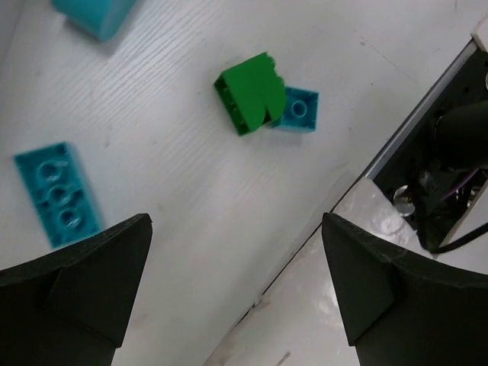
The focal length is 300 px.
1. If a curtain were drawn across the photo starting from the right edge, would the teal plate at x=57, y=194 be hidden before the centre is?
no
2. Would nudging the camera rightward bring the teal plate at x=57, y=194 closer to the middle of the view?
no
